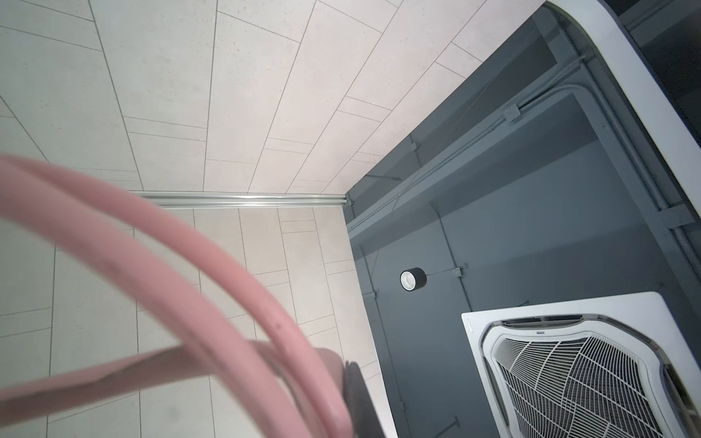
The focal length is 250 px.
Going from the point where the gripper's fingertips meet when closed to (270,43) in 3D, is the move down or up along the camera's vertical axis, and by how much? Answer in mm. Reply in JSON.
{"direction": "up", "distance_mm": 323}

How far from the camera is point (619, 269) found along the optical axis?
1.58 meters

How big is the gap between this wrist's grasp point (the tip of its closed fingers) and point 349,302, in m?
0.77

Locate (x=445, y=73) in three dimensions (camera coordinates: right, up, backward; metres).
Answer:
(0.224, 0.312, -0.512)

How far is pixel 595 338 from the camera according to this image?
3.724 ft

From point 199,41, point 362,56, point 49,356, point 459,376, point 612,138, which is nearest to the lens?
point 199,41

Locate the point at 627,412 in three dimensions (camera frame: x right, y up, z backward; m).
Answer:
(1.282, -0.734, -1.078)

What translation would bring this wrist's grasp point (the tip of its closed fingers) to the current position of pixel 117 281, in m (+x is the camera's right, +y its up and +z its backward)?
(-0.058, 0.039, 0.029)

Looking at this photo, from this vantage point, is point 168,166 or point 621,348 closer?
point 168,166

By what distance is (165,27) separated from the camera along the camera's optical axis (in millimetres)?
325

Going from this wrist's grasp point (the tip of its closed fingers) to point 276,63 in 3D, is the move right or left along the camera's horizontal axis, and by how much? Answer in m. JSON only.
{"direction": "left", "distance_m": 0.102}

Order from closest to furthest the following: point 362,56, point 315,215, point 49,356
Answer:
point 362,56 → point 49,356 → point 315,215

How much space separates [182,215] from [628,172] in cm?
216.2

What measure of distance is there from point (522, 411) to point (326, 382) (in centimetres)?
201.2

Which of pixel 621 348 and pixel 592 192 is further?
pixel 592 192

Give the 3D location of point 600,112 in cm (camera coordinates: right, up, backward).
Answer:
(152.4, 65.9, -142.5)

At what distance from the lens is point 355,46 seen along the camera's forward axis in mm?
412

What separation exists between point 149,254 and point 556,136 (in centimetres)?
248.2

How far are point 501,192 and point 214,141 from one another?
93.24 inches

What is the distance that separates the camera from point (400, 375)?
3.28 m

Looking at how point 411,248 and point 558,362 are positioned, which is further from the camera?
point 411,248

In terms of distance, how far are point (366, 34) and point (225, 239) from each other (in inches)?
22.71

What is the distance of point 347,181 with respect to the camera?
0.85m

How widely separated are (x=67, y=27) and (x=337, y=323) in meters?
0.79

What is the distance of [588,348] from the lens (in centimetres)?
116.2

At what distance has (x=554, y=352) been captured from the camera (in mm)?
1285

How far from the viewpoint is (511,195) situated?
6.862 ft
